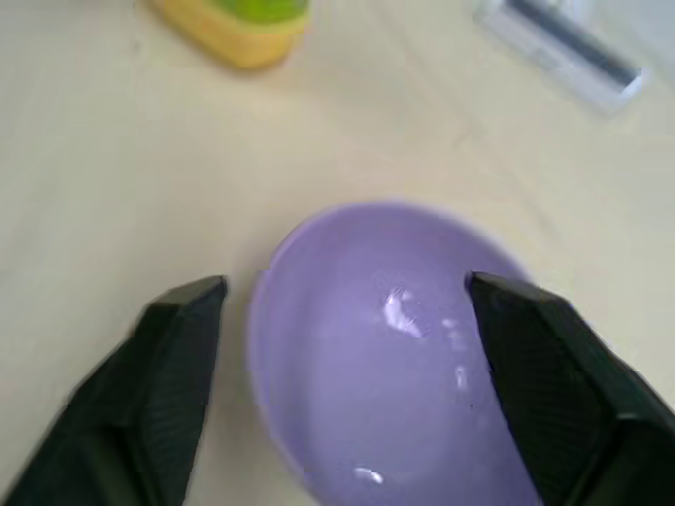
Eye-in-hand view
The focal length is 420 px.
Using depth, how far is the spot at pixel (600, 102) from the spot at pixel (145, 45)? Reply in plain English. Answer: Best guess: 14.6in.
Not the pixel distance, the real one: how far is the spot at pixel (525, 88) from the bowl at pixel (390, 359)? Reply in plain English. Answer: Best guess: 11.2in.
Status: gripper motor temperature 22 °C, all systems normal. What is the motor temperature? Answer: 22 °C
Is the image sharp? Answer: No, the image is rather blurry.
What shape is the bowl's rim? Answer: The bowl's rim is rounded, like an oval.
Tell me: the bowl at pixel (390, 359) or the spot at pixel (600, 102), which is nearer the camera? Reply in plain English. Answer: Should be the bowl at pixel (390, 359).
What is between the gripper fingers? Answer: The purple bowl.
